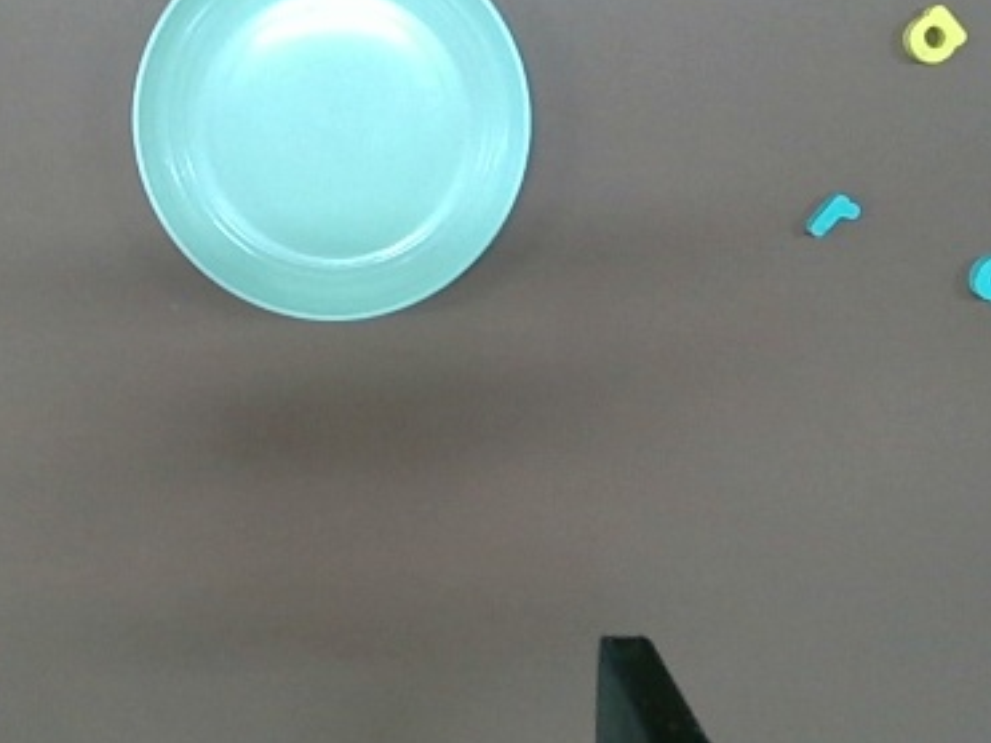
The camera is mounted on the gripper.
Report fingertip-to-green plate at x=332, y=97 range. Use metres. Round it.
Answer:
It's 0.40m.
